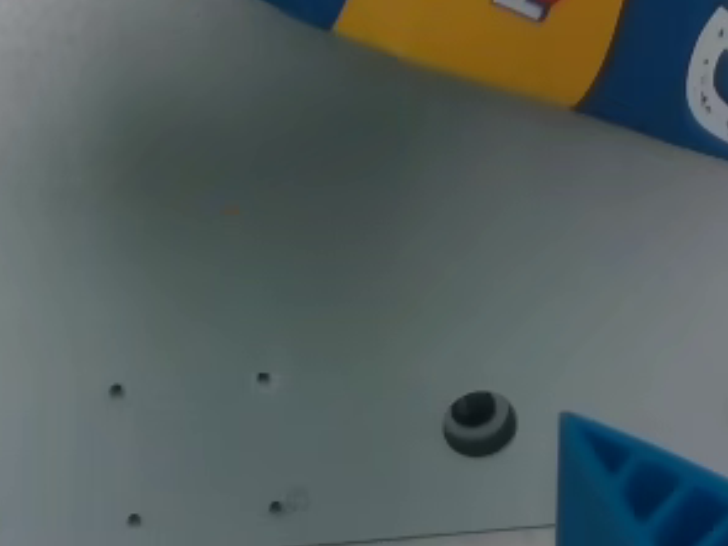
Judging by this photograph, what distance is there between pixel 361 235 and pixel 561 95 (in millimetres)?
46

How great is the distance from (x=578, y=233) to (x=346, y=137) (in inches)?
1.92

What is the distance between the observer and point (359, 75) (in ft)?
0.898

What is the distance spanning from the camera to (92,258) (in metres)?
0.282

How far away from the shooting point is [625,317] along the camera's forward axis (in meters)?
0.297

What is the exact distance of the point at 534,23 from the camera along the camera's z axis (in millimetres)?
261

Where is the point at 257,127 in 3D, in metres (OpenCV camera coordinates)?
(-0.020, -0.027, 0.276)

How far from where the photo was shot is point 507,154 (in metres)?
0.282

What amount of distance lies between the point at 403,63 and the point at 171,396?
0.080m

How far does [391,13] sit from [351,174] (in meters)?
0.035

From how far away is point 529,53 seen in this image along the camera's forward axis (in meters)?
0.263

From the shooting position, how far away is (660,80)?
0.267 m

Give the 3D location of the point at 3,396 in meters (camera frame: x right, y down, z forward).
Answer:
(-0.071, 0.024, 0.290)

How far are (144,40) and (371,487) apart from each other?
0.337ft

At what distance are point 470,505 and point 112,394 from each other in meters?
0.078

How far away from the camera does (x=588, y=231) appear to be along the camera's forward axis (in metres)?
0.289

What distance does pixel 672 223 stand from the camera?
0.290m

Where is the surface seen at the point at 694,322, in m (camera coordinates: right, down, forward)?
(0.064, 0.010, 0.299)
